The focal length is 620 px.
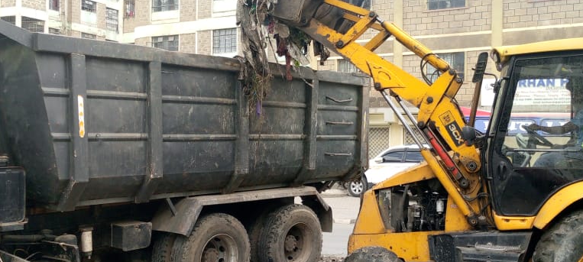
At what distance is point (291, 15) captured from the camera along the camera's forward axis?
19.7 ft

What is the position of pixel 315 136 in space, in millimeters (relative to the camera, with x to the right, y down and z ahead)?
(277, 63, 7213)

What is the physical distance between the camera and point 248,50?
243 inches

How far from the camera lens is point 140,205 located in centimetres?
624

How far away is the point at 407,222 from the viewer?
577 cm

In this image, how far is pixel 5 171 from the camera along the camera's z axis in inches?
191

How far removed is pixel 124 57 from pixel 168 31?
2907 centimetres

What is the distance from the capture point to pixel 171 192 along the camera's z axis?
19.9 feet

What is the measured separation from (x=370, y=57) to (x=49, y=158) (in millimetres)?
3002

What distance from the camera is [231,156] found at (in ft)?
20.8

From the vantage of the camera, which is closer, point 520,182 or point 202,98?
point 520,182

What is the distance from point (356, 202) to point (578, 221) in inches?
507

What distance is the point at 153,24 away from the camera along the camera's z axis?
1344 inches

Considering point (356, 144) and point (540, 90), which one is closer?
point (540, 90)

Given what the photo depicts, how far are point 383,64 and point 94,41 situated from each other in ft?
8.56

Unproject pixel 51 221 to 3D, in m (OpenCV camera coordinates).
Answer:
(-2.14, 0.81, 5.59)

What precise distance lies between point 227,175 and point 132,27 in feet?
115

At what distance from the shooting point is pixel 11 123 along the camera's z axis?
514 centimetres

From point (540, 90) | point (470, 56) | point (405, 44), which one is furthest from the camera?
point (470, 56)

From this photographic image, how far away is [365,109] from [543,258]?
378 centimetres

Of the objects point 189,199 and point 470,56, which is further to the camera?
point 470,56

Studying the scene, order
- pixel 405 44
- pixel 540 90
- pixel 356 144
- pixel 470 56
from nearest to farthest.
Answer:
pixel 540 90, pixel 405 44, pixel 356 144, pixel 470 56

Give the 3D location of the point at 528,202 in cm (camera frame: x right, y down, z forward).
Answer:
(191, 58, 491)
